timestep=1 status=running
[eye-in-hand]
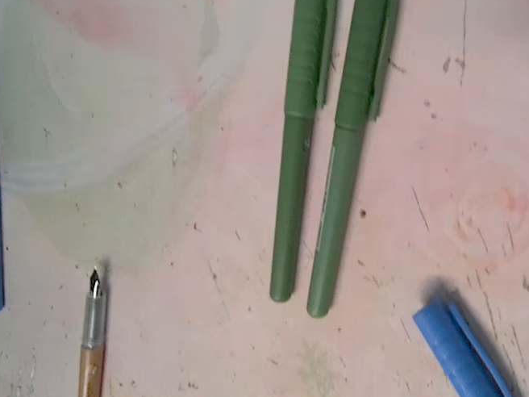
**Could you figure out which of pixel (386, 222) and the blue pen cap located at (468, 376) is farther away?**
pixel (386, 222)

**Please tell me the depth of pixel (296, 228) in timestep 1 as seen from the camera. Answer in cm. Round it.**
25

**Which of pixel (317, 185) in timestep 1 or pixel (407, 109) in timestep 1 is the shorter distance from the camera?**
pixel (407, 109) in timestep 1

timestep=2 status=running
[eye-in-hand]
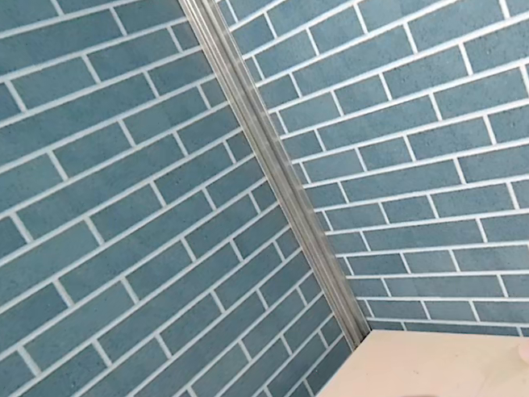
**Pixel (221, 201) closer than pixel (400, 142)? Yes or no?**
No

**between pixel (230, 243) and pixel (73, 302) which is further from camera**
pixel (230, 243)

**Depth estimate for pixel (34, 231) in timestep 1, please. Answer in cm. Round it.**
40

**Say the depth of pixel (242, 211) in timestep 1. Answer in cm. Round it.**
28

